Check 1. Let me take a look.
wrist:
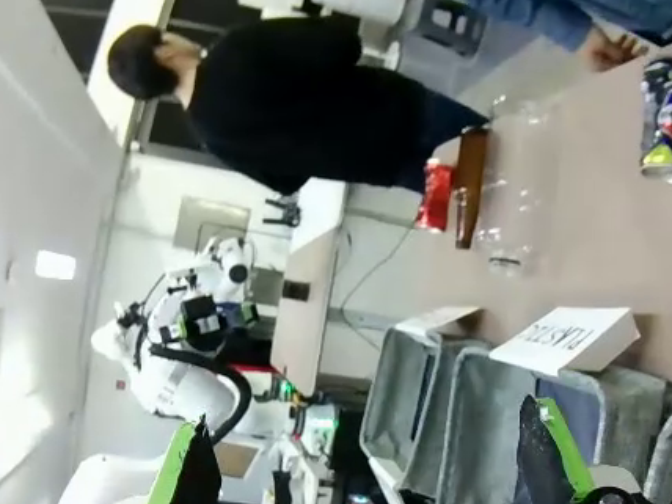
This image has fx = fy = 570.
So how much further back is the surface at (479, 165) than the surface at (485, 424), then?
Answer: 211 mm
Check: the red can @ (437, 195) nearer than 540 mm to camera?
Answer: no
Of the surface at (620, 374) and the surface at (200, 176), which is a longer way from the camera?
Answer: the surface at (200, 176)
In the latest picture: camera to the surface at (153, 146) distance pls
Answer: 5499 mm
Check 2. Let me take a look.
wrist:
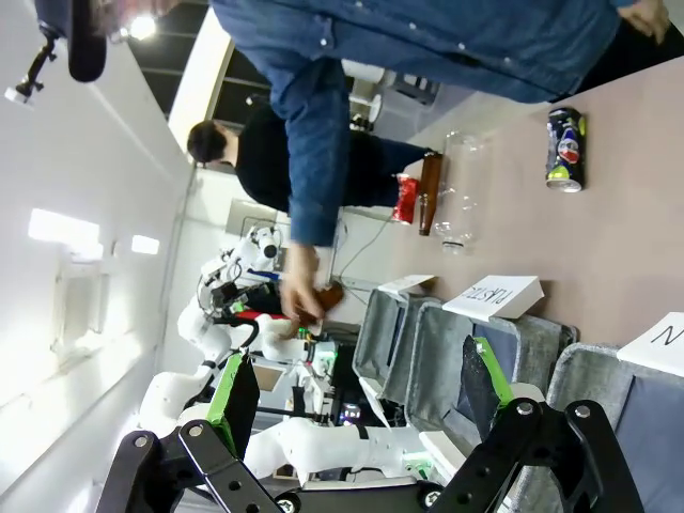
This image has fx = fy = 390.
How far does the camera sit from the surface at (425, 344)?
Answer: 672 mm
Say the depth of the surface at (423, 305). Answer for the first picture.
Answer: 1060 mm
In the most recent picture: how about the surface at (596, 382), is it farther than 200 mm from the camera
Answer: yes
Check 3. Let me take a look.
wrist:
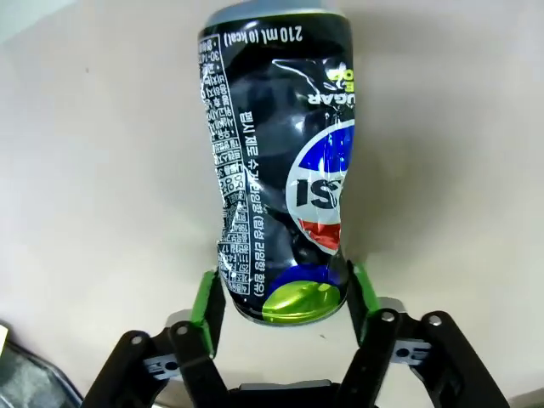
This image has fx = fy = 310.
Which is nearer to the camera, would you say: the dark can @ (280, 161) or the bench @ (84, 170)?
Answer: the dark can
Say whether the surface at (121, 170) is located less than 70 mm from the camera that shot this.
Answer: no
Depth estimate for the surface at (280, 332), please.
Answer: 179 mm
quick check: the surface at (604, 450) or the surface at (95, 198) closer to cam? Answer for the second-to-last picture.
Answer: the surface at (604, 450)
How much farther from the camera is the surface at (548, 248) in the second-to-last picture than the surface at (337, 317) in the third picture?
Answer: 340 mm
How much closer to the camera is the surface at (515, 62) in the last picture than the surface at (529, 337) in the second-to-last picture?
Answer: 305 mm
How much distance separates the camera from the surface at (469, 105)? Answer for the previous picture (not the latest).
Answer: 2542 mm
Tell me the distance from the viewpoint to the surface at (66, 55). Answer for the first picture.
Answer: 3425 mm
